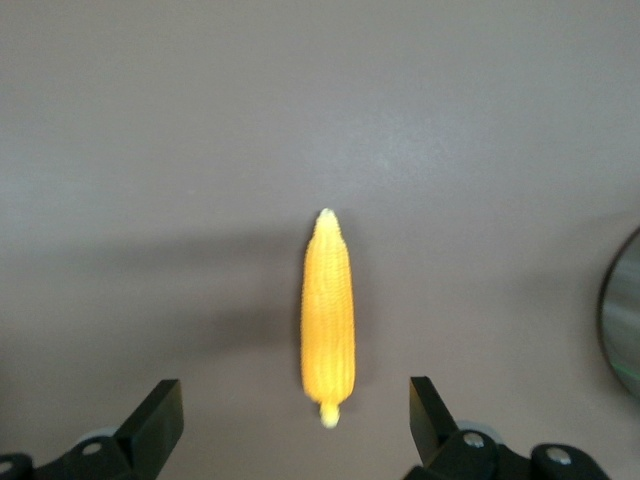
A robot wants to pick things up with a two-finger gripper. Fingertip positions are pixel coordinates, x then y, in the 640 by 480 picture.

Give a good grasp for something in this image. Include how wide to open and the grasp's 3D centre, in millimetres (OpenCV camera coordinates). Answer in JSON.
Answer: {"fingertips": [[291, 319], [363, 318]], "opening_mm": 68, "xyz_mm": [5, 73, 367]}

